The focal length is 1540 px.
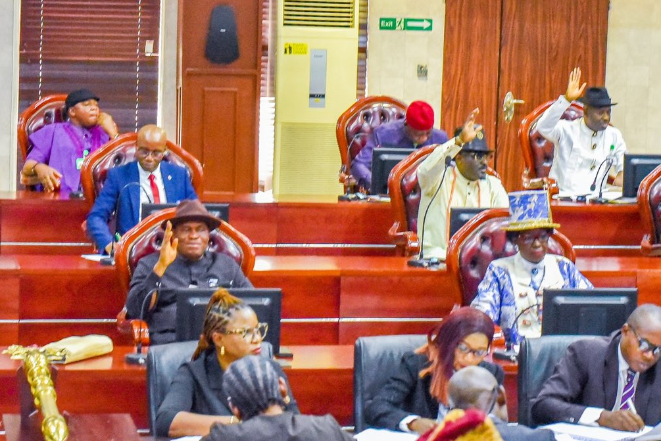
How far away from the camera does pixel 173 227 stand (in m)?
6.98

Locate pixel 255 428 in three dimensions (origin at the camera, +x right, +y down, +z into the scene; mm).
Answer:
(-206, 573, 4294)

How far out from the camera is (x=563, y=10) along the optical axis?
1255 cm

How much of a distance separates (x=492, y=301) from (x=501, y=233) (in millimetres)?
818

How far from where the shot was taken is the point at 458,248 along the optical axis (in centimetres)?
756

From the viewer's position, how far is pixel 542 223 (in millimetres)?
6898

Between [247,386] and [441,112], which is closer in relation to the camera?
[247,386]

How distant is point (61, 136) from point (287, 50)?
9.23ft

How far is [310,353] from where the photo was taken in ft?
21.1

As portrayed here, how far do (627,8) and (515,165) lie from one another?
161 cm

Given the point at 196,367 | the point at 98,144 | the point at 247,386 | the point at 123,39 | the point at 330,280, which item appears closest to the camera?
the point at 247,386

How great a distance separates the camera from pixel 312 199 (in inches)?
366

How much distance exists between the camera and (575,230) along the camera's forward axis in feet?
30.2

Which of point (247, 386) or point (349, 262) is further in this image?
point (349, 262)

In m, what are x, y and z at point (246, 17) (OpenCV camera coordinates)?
(-0.63, -1.52, 11.58)

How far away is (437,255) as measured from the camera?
8.23 m

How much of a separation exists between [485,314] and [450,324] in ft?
0.52

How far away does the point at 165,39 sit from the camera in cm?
1182

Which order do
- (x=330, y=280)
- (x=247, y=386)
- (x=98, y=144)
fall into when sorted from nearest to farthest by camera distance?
1. (x=247, y=386)
2. (x=330, y=280)
3. (x=98, y=144)

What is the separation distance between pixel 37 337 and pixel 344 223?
216cm

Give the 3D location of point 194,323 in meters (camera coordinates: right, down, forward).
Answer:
(-0.53, 0.40, 6.03)

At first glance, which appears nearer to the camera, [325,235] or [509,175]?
[325,235]

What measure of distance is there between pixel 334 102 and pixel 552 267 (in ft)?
17.2
